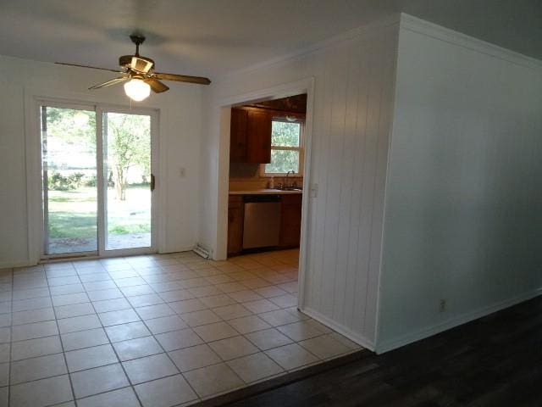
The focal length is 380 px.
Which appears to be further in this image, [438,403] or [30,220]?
[30,220]

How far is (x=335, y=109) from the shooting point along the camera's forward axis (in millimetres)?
3062

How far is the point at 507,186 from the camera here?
355 centimetres

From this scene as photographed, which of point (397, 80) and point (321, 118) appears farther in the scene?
point (321, 118)

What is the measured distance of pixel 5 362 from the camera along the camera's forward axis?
8.15ft

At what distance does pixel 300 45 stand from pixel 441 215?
6.02ft

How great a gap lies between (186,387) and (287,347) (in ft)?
2.70

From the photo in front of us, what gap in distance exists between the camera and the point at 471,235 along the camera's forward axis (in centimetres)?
330

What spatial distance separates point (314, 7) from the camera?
246 centimetres

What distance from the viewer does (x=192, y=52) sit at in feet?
11.9

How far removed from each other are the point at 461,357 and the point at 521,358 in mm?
455

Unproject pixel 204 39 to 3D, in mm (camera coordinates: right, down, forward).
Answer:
(-560, -1381, 3219)

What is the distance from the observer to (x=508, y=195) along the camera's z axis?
357cm

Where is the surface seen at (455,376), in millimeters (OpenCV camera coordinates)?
(1219, 1146, 2527)

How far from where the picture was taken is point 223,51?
358cm

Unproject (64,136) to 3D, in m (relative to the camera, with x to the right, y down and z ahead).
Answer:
(-2.53, -0.81, 4.68)

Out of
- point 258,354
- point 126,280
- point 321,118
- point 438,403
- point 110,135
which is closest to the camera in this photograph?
point 438,403

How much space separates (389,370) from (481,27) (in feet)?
8.10

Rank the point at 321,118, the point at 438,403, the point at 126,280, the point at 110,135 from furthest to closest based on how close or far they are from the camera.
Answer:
the point at 110,135 > the point at 126,280 > the point at 321,118 > the point at 438,403

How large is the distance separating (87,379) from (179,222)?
10.6ft

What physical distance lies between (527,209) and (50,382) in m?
4.26

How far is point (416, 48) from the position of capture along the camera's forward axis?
2646mm

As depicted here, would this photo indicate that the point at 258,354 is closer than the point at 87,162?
Yes
